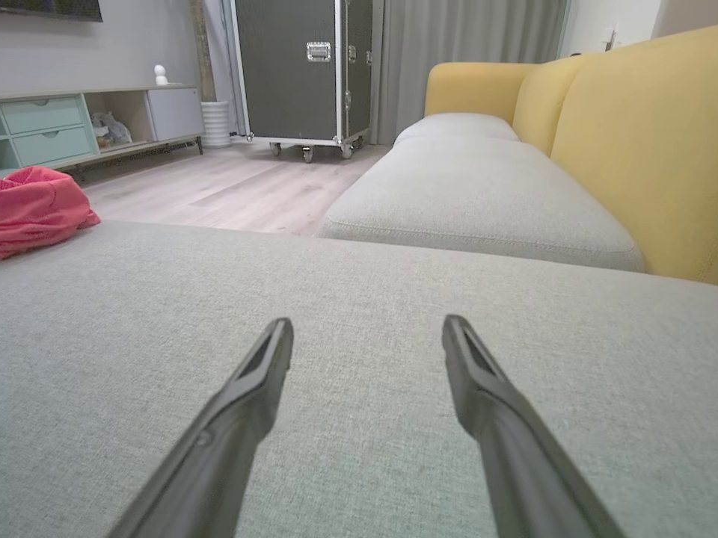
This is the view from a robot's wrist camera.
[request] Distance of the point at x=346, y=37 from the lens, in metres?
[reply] Somewhere near 2.428 m.
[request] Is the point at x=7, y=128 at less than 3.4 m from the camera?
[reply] Yes.
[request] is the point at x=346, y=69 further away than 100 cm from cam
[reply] Yes.
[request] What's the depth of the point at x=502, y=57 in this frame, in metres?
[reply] About 3.140 m from the camera.
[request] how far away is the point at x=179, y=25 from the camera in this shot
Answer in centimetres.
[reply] It's 303.1 cm away.
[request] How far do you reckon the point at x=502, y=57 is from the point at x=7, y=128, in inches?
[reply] It comes to 131.2 in.
